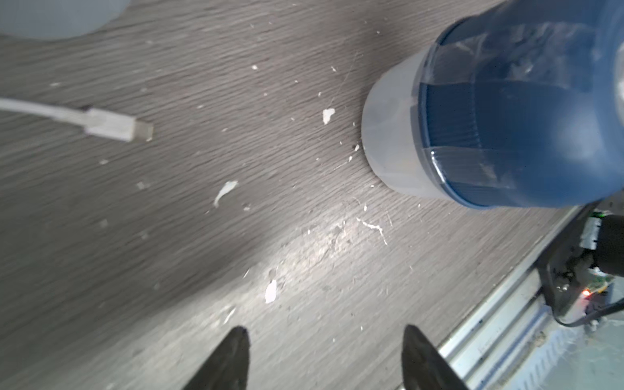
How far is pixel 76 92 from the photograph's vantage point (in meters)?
0.116

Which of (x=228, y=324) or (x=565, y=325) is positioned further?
(x=565, y=325)

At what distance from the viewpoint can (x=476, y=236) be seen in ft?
0.757

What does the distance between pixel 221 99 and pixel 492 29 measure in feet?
0.399

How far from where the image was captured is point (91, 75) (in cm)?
11.8

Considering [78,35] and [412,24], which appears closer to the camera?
[78,35]

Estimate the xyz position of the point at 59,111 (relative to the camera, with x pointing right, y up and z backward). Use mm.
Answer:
(-103, 32, -112)

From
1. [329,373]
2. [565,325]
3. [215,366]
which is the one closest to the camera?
[215,366]

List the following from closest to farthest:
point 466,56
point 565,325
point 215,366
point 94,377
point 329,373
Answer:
point 215,366, point 466,56, point 94,377, point 329,373, point 565,325

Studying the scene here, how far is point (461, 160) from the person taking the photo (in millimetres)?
111

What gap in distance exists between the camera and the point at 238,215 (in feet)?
0.480

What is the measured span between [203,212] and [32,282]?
6.8 centimetres

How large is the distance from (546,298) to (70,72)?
0.414 m

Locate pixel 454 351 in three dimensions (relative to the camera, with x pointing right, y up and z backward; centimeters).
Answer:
(11.9, -12.2, -22.4)

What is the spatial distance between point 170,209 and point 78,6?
88 millimetres

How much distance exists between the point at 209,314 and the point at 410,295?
0.141 metres

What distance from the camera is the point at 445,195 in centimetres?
13.4

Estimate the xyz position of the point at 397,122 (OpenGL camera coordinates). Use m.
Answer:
(0.044, 0.035, -0.138)

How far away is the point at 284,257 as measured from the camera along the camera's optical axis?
0.519 feet

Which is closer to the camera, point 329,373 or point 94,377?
point 94,377

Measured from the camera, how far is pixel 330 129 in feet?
0.550

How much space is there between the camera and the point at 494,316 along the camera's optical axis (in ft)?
0.806

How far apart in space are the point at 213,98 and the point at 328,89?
0.068 m
